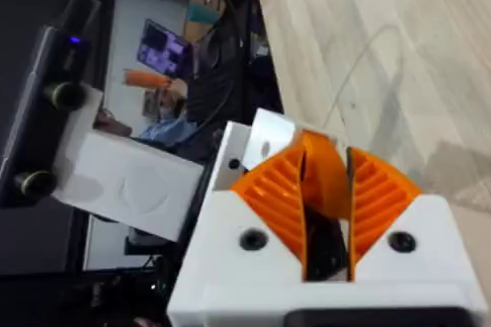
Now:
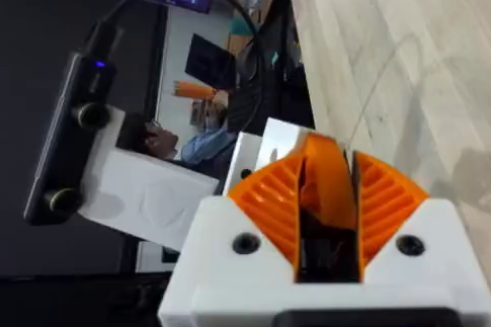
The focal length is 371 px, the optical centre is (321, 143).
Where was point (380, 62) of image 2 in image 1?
[352, 50]
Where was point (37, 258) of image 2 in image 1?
out of view
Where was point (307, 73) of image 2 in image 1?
[275, 60]
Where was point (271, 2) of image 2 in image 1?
out of view
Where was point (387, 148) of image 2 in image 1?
[361, 135]
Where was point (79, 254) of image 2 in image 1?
[18, 254]
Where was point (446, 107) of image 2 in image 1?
[420, 93]
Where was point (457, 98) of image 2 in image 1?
[430, 85]
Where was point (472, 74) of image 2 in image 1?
[444, 62]
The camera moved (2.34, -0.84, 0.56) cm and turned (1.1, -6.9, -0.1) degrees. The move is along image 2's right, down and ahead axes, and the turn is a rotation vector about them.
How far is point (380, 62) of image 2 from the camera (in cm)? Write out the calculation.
Same point in image 1: (352, 50)
Lens distortion: small
With the camera's turn undone = (352, 50) rotated by (-1.1, 6.9, 0.1) degrees = (398, 56)
Parallax in x = 398 - 380 = 18 px
Pixels from centre = 398 - 321 = 77 px
Depth = (focal length × move right - pixels from centre × move ahead) / parallax = (371 × 2.34 - 77 × 0.56) / 18 = (868.14 - 43.12) / 18 = 825.02 / 18 = 45.8 cm
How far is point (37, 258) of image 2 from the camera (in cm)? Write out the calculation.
Same point in image 1: out of view, so can't triangulate
Estimated depth ≈ 160.3 cm
